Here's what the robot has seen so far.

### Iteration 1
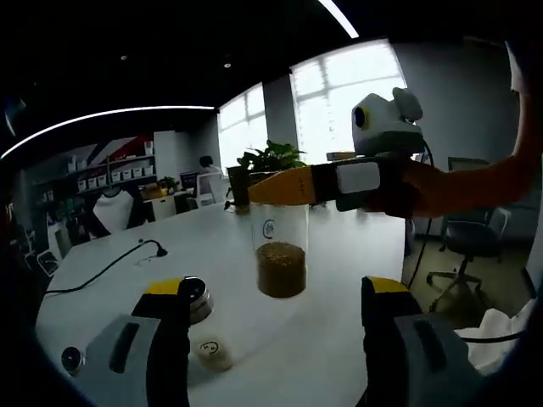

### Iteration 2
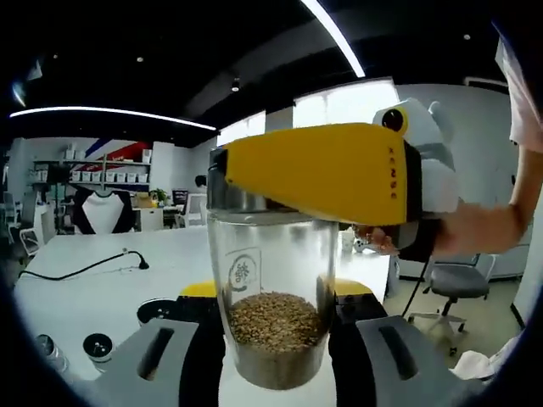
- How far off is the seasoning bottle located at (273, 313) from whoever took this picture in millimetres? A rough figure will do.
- It's about 66 mm away.
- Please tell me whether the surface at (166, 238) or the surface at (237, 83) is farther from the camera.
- Farther: the surface at (237, 83)
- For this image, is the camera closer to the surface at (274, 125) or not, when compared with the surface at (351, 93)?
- No.
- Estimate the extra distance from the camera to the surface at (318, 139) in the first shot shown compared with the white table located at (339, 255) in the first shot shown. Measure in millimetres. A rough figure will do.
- 2060 mm behind.
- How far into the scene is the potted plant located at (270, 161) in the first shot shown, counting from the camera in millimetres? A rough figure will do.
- About 886 mm from the camera.
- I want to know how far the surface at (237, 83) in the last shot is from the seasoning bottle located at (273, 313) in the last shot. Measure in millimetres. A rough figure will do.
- The distance is about 2827 mm.
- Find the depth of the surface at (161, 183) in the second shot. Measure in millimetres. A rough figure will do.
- Roughly 4143 mm.
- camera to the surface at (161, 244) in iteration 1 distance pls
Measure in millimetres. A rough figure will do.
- I'd estimate 544 mm.
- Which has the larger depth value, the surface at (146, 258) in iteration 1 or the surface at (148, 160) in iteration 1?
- That's the surface at (148, 160) in iteration 1.
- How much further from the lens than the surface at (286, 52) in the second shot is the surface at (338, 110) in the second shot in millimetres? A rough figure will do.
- Roughly 627 mm.
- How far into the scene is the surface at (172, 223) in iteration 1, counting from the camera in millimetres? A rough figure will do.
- Its depth is about 811 mm.
